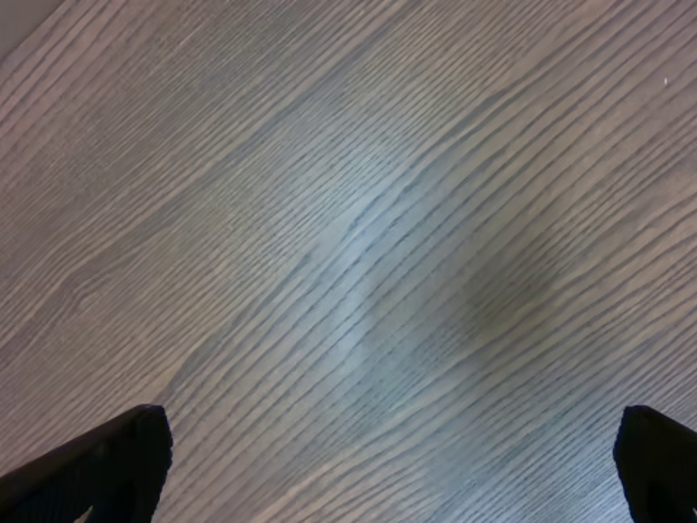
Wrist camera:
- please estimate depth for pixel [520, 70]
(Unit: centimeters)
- I'd estimate 30.0 centimeters.
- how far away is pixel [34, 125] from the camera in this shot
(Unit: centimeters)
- About 35.7 centimeters from the camera.
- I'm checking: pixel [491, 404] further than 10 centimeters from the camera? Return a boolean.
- true
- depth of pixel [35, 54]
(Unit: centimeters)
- 35.5 centimeters.
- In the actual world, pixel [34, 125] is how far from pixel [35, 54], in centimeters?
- roughly 5.1 centimeters
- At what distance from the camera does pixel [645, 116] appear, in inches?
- Somewhere near 11.3 inches.
